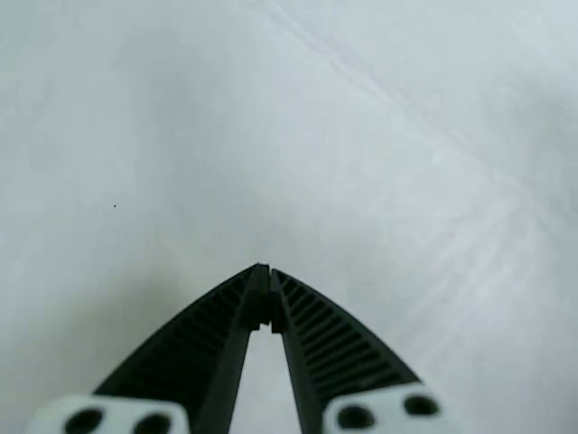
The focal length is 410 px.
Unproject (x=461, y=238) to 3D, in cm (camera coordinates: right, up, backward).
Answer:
(7.2, -0.9, -17.0)

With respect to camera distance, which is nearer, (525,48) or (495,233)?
(495,233)

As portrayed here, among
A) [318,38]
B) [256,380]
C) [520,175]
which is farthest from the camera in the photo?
[318,38]

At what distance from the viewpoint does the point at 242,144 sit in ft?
0.623

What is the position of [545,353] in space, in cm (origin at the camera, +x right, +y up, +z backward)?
(9.6, -5.1, -15.3)

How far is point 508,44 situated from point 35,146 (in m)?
0.232

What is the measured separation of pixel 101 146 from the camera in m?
0.192

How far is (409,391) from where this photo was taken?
0.256 feet

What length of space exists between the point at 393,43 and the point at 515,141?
75 mm

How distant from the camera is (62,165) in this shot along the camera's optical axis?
0.618 ft

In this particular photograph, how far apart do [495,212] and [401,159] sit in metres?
0.045

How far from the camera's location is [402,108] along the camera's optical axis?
0.193 metres

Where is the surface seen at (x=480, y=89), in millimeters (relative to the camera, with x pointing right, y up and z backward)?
(90, 60, -193)

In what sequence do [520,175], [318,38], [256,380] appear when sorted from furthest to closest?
[318,38]
[520,175]
[256,380]

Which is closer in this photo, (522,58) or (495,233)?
(495,233)

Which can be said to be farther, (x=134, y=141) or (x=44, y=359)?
(x=134, y=141)

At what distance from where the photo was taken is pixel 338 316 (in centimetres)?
10.5

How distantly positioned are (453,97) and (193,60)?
12.9 centimetres

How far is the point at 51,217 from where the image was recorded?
179mm

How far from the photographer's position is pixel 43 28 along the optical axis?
0.220 meters

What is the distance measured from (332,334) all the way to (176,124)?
13.7 centimetres

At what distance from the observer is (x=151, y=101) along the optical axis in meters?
0.200

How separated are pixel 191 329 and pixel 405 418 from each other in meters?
0.053
